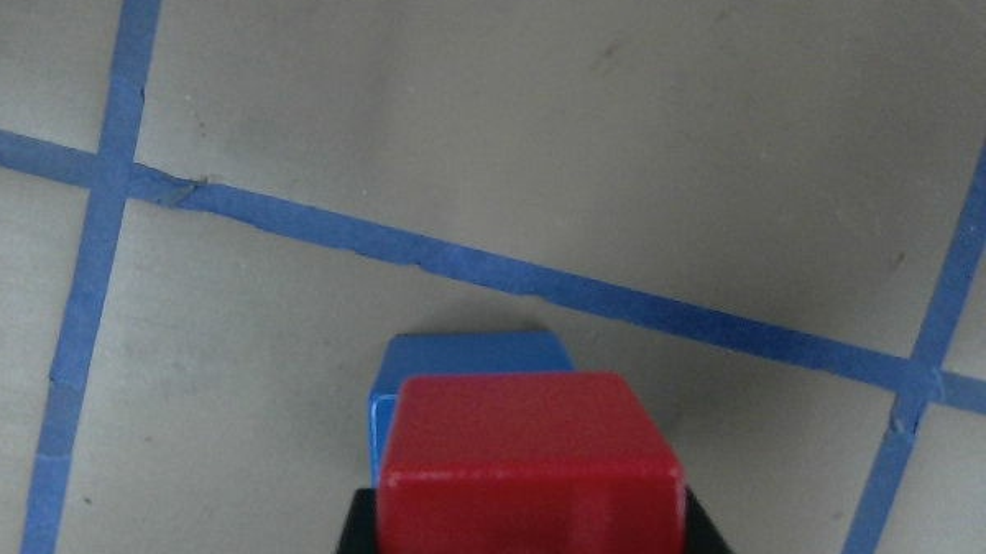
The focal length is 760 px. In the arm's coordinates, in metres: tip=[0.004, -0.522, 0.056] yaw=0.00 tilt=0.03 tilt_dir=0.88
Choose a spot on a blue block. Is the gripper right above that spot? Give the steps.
Blue block: pixel (523, 350)
Spot straight below the gripper: (519, 526)
Gap right in the image ≈ 0.005 m
Gap up in the image ≈ 0.028 m
Image right, in the arm's axes = (cos(yaw), sin(yaw)) = (cos(0.00), sin(0.00)) = (1.000, 0.000)
Image up, in the arm's axes = (-sin(yaw), cos(yaw)) = (0.000, 1.000)
Move = gap right × image right + gap up × image up = 0.005 × (1.000, 0.000) + 0.028 × (0.000, 1.000) = (0.005, 0.028) m
Goal = tip + move = (0.004, -0.522) + (0.005, 0.028) = (0.009, -0.494) m
Length of the move = √(0.005² + 0.028²) = 0.028 m
Lined up (within 0.02 m)? 0.028 ≥ 0.02, so no
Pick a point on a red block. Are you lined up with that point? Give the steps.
Red block: pixel (531, 498)
Spot straight below the gripper: (519, 526)
Gap right in the image ≈ 0.000 m
Gap up in the image ≈ 0.017 m
Image right, in the arm's axes = (cos(yaw), sin(yaw)) = (cos(0.00), sin(0.00)) = (1.000, 0.000)
Image up, in the arm's axes = (-sin(yaw), cos(yaw)) = (0.000, 1.000)
Move = gap right × image right + gap up × image up = 0.000 × (1.000, 0.000) + 0.017 × (0.000, 1.000) = (0.000, 0.017) m
Goal = tip + move = (0.004, -0.522) + (0.000, 0.017) = (0.004, -0.505) m
Length of the move = √(0.000² + 0.017²) = 0.017 m
Lined up (within 0.02 m)? 0.017 < 0.02, so yes
